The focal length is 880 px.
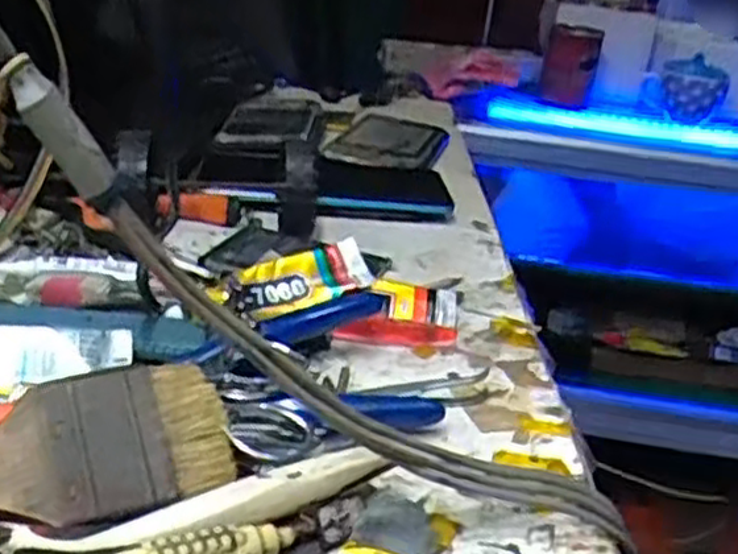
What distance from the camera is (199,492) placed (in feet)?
0.841

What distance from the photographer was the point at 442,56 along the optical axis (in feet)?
4.198

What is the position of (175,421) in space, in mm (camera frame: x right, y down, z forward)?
(-58, 43, 266)

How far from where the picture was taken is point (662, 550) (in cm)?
123.8

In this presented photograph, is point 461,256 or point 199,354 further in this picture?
point 461,256

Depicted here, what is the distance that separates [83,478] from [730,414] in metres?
1.032

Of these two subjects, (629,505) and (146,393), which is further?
(629,505)

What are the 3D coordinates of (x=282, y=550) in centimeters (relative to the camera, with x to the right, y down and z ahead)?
(-2.5, 7.8, 25.2)

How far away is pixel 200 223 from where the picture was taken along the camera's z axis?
20.49 inches

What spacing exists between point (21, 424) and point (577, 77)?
1.026 m

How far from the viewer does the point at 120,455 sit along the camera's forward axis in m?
0.257

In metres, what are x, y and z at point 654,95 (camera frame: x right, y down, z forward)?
(0.384, -0.244, 1.176)

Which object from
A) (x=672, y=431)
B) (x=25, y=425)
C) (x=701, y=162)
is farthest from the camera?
(x=672, y=431)

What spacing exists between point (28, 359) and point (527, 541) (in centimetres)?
19.1

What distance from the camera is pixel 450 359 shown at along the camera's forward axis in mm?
380

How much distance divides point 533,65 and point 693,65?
0.213 meters

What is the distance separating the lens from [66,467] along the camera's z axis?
25.0cm

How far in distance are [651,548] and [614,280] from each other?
0.386m

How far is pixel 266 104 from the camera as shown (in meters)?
0.751

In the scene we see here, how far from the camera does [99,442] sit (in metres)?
0.257

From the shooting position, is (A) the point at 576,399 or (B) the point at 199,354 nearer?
(B) the point at 199,354

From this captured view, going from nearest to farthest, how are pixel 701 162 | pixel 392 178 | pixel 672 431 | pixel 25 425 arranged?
pixel 25 425, pixel 392 178, pixel 701 162, pixel 672 431

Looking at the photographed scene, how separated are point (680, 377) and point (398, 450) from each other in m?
1.041
